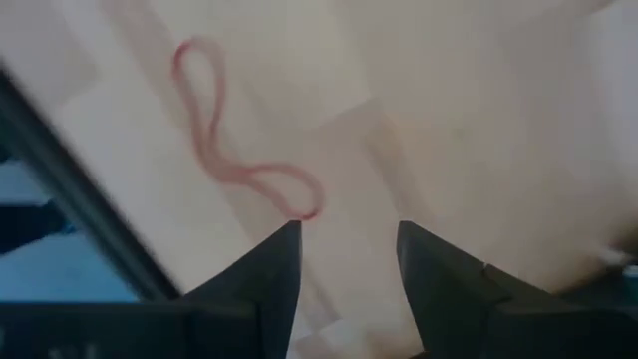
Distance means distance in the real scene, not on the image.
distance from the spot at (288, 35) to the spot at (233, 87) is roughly 46 mm
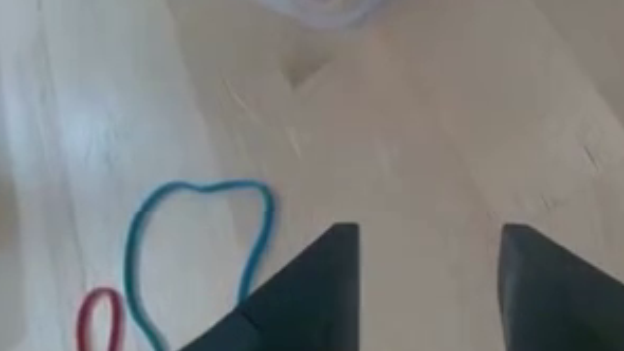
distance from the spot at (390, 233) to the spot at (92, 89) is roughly 210 mm
